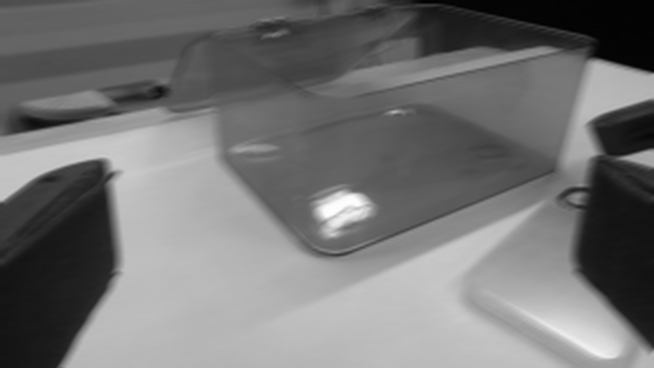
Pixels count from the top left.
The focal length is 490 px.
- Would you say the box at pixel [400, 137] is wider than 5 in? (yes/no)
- Yes
